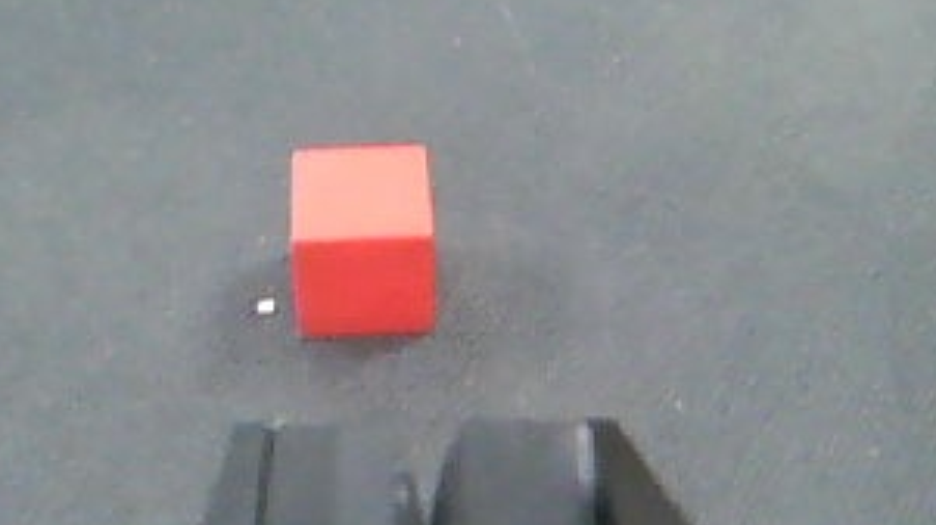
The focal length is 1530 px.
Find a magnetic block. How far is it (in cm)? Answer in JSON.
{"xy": [365, 225], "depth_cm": 37.4}
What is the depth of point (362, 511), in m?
0.10
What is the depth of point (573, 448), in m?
0.11
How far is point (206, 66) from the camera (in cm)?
48.2
